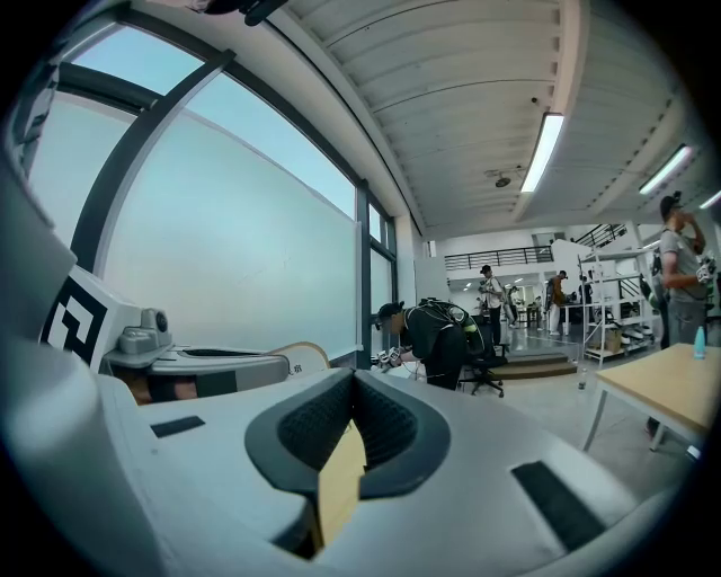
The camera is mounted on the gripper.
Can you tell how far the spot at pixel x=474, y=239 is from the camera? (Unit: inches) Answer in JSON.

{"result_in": 206.7}

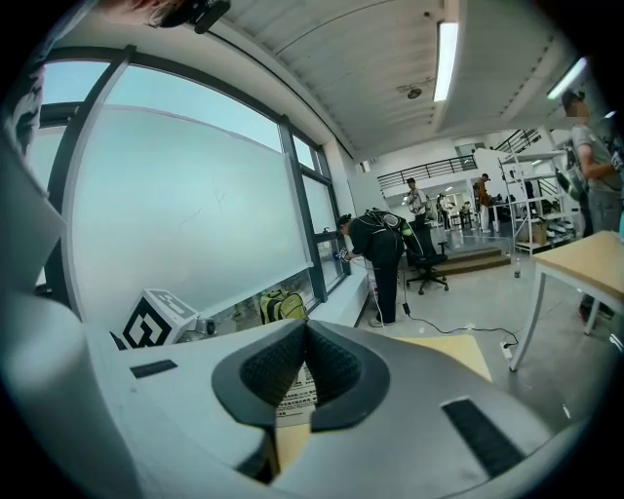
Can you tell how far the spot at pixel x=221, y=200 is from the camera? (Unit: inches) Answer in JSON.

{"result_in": 32.5}

